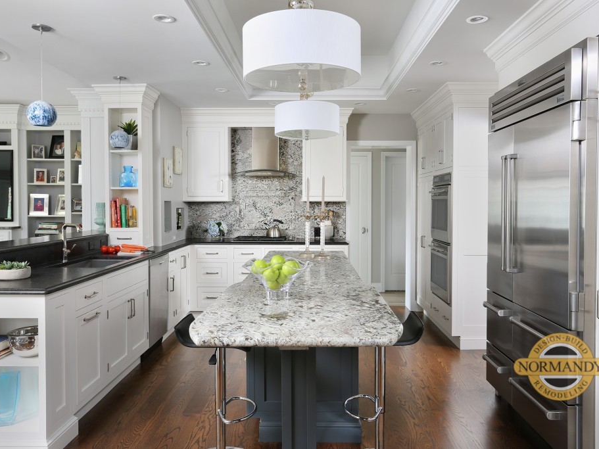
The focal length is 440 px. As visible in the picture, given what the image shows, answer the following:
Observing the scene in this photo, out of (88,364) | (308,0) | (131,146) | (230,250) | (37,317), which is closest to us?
(308,0)

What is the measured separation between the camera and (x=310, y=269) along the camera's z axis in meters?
2.86

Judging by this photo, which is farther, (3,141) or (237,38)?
(3,141)

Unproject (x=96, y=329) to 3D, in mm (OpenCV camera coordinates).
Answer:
(-1299, 671, 2849)

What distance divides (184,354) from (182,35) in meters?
2.70

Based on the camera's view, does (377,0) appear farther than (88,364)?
Yes

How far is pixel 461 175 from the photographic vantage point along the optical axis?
13.7 feet

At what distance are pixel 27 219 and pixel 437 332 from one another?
5552 millimetres

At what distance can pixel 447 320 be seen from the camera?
14.4 ft

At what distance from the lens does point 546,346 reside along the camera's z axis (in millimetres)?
2281

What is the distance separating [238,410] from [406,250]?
11.4 feet

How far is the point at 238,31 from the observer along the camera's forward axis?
13.4 feet

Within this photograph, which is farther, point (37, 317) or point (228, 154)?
point (228, 154)

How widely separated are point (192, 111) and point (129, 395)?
352 centimetres

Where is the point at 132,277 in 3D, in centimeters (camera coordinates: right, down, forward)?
(-131, 41, 347)

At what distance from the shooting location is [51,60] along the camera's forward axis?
3605mm

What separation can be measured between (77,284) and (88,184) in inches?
93.7

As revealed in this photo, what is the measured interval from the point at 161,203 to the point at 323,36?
141 inches

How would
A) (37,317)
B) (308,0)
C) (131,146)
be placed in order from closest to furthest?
(308,0), (37,317), (131,146)

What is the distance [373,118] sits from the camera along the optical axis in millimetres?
5630

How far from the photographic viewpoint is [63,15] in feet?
9.01

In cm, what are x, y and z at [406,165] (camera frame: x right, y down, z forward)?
(158, -88, 649)

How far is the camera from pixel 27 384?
242cm
